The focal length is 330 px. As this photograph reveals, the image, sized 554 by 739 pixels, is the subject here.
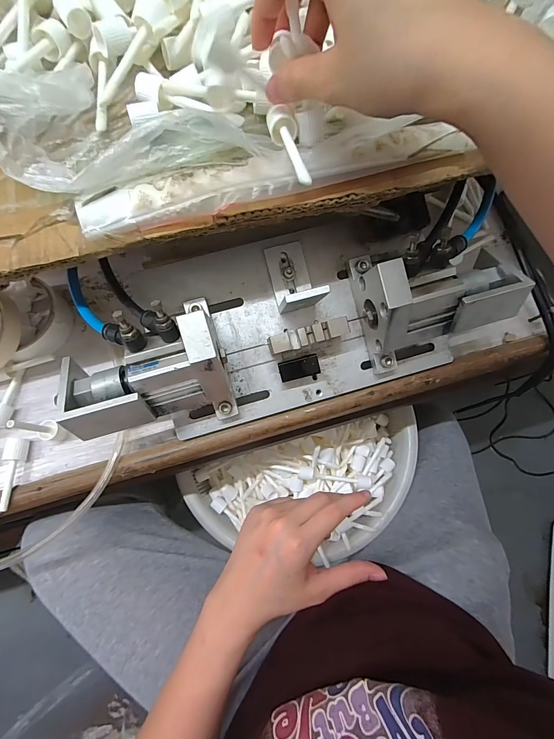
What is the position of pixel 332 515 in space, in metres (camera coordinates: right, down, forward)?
(0.046, 0.121, 0.272)

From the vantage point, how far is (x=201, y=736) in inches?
9.44

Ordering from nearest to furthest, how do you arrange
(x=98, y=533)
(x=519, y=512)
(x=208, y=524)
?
(x=98, y=533)
(x=208, y=524)
(x=519, y=512)

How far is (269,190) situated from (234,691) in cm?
45.5

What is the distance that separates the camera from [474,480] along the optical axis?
491 millimetres

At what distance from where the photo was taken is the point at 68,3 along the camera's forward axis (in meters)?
0.238

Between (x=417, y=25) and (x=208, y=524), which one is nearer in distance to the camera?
(x=417, y=25)

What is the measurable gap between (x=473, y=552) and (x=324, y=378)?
290 millimetres

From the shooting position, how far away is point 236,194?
21.1cm

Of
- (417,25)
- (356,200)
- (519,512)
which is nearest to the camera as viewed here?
(417,25)

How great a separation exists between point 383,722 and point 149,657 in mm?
236

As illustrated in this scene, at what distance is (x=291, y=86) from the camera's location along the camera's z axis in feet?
0.648

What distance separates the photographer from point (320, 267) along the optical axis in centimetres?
31.6

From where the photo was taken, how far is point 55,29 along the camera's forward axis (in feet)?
0.788

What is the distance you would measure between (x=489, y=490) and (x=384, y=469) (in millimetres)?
798

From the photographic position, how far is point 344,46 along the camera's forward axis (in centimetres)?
16.0

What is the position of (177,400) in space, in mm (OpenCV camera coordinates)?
(-81, 25, 270)

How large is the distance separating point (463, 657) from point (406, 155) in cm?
43.3

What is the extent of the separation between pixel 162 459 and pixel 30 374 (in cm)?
17.5

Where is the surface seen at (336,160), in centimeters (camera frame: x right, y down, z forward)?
(3.9, -13.7, 21.9)

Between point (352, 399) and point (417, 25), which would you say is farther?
point (352, 399)

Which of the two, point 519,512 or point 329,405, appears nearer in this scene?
point 329,405

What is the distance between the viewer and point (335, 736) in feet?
0.711
